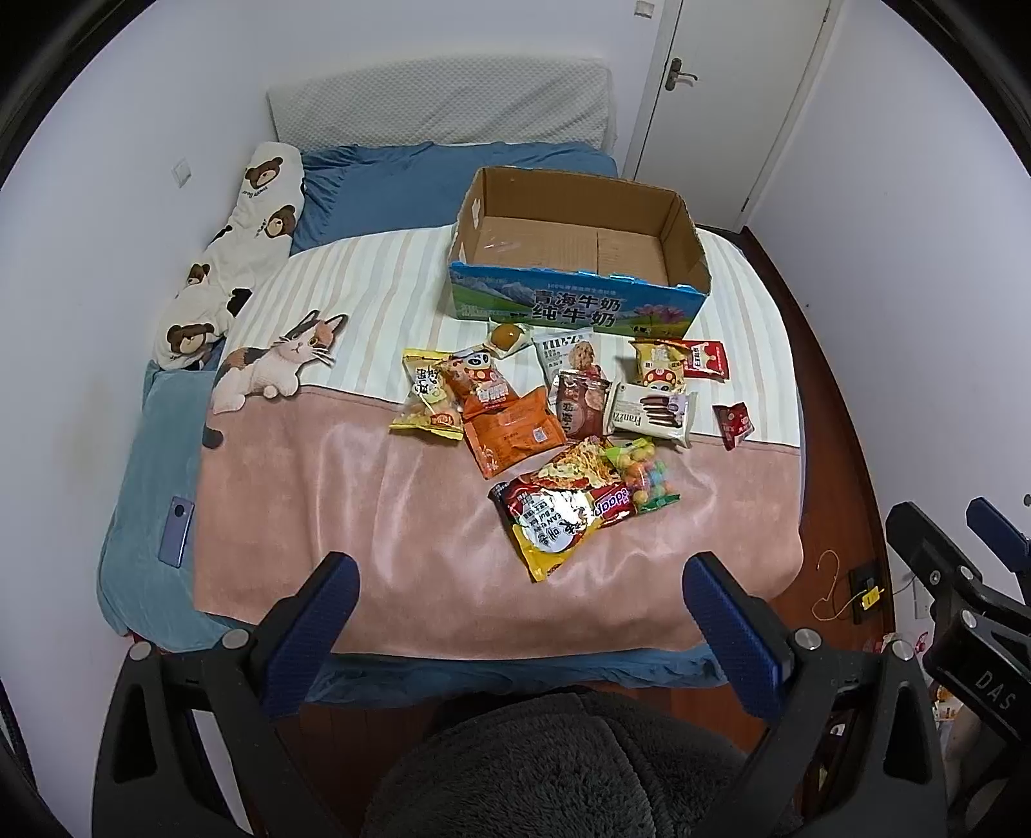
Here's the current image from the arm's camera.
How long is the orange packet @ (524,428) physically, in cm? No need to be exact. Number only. 6
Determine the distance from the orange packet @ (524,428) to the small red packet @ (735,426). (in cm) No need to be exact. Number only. 19
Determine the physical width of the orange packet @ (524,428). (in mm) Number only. 36
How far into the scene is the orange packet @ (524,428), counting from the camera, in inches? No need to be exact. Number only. 11
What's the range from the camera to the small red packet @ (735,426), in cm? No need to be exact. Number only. 31
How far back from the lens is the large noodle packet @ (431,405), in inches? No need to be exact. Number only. 11
